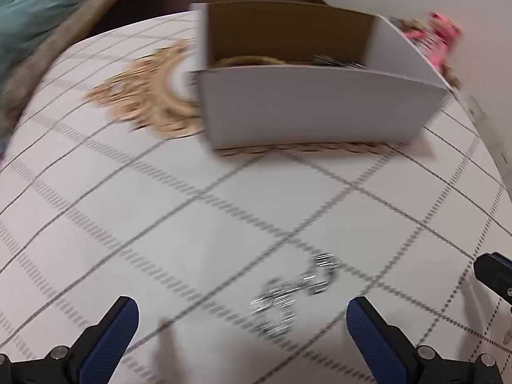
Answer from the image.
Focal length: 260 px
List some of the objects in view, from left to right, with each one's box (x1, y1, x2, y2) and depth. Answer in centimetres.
1. beige woven placemat: [86, 40, 202, 139], 20.5 cm
2. white cardboard box: [192, 2, 448, 149], 11.9 cm
3. silver metal chain: [251, 253, 339, 337], 14.1 cm

